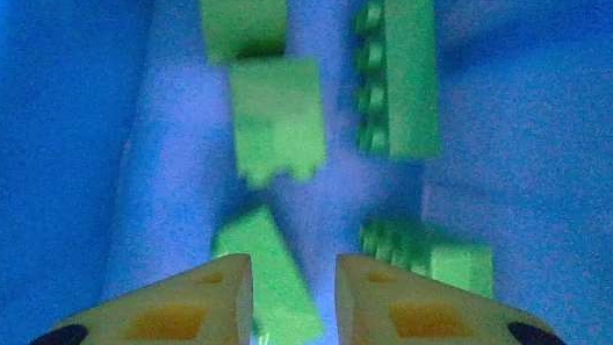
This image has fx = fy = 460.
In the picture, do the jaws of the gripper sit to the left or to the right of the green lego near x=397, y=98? left
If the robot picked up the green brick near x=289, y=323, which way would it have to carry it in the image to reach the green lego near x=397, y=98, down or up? up
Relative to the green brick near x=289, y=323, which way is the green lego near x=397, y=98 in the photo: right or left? right
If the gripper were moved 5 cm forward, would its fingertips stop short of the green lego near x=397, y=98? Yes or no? yes
